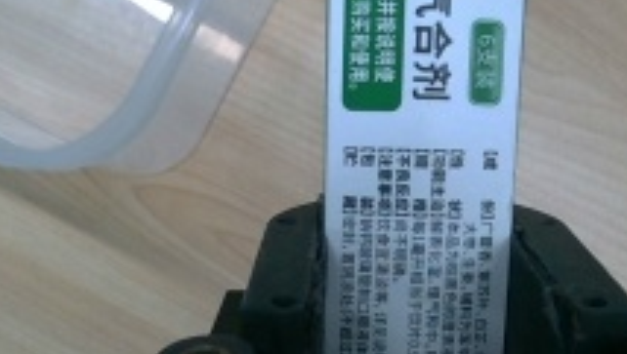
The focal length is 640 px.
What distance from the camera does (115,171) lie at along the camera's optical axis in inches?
10.78

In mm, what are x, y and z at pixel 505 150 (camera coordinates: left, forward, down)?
(-27, 90, -4)

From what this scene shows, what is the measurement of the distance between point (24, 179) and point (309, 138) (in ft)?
0.394

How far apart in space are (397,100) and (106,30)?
21.7 centimetres

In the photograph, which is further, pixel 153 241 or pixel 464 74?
pixel 153 241

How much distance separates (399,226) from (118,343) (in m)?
0.210

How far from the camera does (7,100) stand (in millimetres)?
276

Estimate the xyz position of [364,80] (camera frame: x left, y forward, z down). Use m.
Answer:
(-0.007, 0.091, -0.014)

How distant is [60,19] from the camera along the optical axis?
278 millimetres

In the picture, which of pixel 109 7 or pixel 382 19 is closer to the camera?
pixel 382 19

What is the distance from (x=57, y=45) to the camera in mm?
277

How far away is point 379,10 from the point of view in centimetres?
9.0

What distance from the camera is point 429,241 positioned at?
9.1 centimetres

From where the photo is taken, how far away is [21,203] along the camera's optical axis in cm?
27.4

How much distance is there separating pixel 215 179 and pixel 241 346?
204 millimetres

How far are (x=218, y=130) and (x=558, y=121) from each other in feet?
0.479

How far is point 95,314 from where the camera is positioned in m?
0.270

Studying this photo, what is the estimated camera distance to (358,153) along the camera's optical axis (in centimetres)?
9.1

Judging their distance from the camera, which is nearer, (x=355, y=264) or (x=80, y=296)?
(x=355, y=264)

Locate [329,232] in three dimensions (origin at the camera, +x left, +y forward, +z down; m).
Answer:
(-0.002, 0.092, 0.008)

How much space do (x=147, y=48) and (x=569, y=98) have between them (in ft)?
0.596
